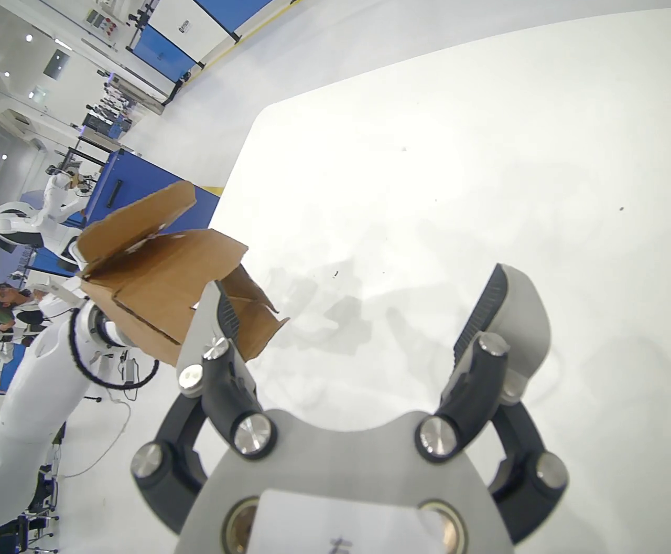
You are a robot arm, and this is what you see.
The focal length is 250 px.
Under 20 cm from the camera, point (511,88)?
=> no
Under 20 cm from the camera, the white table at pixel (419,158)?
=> no
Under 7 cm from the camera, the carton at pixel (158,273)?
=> no
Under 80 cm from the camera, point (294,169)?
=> yes
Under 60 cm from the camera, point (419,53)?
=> no
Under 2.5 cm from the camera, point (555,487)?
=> no
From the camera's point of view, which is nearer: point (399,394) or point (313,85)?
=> point (399,394)
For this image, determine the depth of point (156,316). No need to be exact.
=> around 15 cm
